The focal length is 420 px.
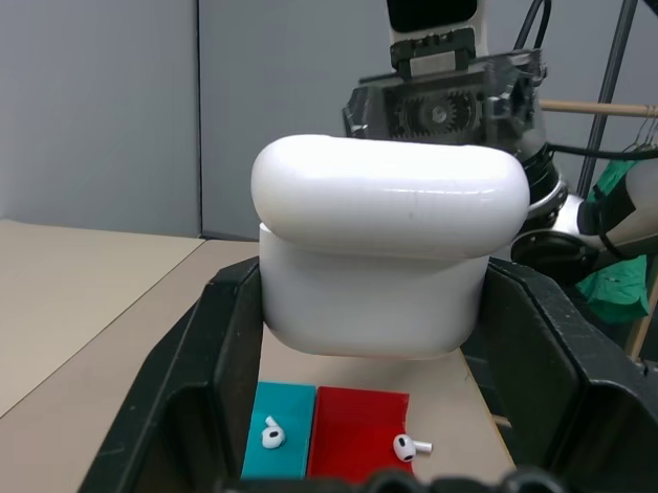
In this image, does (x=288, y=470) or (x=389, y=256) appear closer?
(x=389, y=256)

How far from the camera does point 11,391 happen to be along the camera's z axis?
33.7 centimetres

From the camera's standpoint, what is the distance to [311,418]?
28.4cm

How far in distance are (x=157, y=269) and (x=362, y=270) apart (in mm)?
591

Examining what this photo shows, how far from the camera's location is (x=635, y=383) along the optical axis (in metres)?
0.058

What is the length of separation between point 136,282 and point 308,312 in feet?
1.782

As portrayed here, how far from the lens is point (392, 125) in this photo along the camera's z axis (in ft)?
0.552

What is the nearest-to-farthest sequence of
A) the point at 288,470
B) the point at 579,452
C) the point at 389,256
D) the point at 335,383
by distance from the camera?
the point at 579,452, the point at 389,256, the point at 288,470, the point at 335,383

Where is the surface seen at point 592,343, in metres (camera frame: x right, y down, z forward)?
(0.041, 0.015, 0.063)

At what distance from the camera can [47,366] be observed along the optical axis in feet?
1.228

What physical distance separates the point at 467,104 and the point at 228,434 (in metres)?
0.142

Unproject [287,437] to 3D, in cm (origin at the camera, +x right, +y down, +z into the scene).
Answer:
(-3.0, 14.0, 29.9)

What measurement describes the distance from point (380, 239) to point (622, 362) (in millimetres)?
42

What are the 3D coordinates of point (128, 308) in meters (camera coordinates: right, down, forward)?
(-0.241, 0.075, 0.493)

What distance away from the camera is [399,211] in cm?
7.4

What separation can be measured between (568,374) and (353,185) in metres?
0.045

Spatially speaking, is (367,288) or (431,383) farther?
(431,383)

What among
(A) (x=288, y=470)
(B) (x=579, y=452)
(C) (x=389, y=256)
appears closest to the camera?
(B) (x=579, y=452)

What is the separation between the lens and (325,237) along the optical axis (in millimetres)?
77

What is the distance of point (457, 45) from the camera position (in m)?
0.167

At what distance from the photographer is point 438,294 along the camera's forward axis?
8.8 cm

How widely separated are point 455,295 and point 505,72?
0.347 feet

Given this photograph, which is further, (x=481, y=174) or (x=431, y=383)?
(x=431, y=383)
